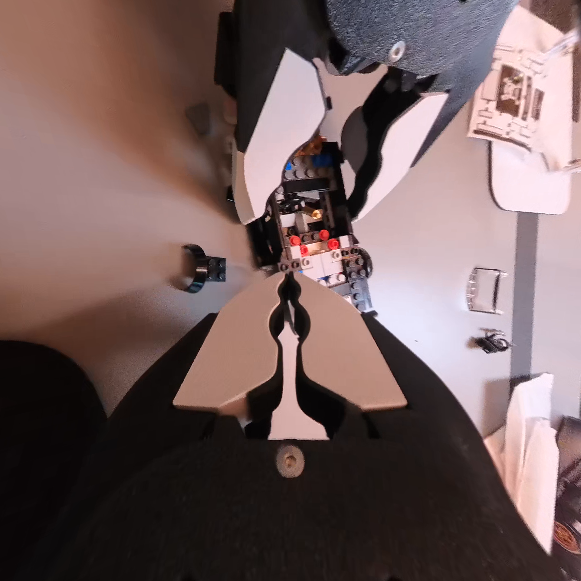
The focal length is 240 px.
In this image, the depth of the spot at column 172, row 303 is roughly fifteen centimetres.
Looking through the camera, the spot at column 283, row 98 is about ten centimetres away.
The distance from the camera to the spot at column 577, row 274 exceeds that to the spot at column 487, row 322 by eight centimetres.
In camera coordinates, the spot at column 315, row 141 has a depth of sixteen centimetres.
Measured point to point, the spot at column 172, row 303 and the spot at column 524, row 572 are sixteen centimetres apart.
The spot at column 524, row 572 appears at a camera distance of four centimetres.
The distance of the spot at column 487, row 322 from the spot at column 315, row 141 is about twenty-seven centimetres.
